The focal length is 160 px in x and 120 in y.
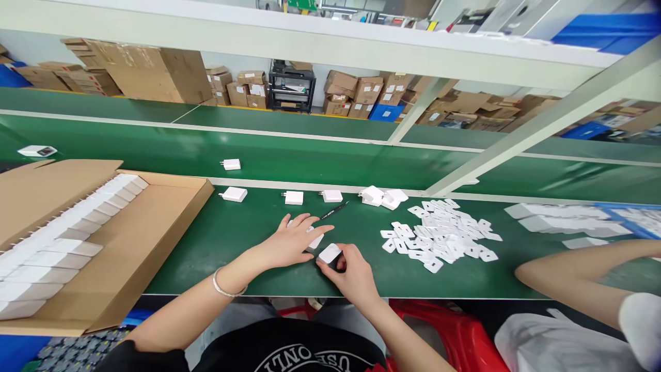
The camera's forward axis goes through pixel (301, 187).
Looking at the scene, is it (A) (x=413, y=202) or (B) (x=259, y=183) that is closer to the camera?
(B) (x=259, y=183)

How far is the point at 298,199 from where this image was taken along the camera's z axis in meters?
0.49

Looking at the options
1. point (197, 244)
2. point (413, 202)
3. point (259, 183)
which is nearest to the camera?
point (197, 244)

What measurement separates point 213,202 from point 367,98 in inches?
120.44

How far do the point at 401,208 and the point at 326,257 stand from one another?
34.4 centimetres

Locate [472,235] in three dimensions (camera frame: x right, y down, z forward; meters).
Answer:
(0.501, 0.188, 0.481)

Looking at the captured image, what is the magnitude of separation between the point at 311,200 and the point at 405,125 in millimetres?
684

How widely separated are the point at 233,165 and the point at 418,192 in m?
0.67

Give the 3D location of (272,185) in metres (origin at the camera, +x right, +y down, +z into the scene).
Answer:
(-0.090, -0.007, 0.498)

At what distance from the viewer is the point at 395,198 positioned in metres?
0.50

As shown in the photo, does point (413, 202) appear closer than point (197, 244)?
No

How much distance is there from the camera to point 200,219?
1.427ft

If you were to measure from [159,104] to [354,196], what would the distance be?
4.364 ft

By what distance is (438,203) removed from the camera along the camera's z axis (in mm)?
563

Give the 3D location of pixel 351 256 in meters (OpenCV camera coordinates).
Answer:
(0.098, 0.185, 0.330)

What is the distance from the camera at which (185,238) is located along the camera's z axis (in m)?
0.40

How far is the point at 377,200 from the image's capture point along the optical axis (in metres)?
0.51

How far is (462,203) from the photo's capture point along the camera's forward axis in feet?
1.93

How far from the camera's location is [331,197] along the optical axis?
1.662ft

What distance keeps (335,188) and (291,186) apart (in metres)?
0.14

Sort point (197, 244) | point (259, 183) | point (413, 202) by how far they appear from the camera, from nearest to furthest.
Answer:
point (197, 244), point (259, 183), point (413, 202)

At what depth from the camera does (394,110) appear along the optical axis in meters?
2.75
